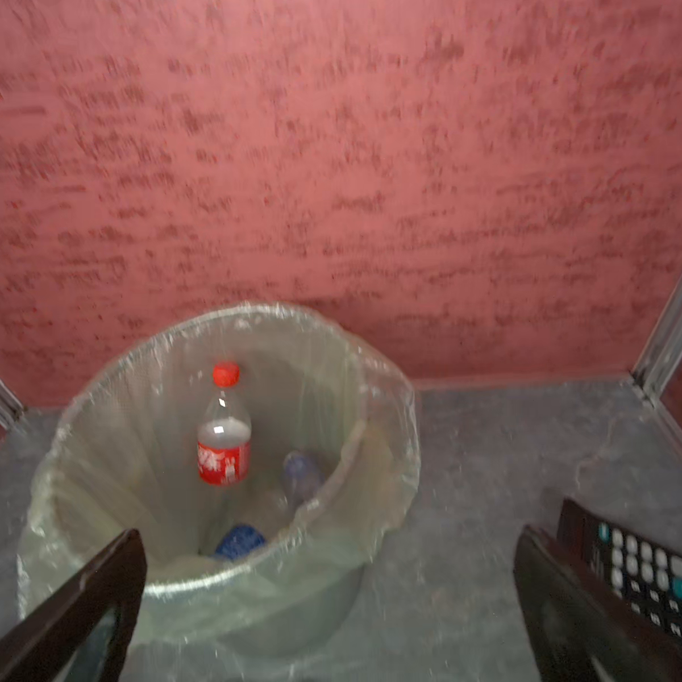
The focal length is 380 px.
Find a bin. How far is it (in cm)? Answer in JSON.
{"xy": [325, 394], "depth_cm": 43.6}
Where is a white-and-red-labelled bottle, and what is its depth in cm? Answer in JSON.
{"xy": [227, 422], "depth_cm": 45.0}
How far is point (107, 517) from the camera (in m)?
0.325
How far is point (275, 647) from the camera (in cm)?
41.3
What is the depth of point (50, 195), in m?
0.509
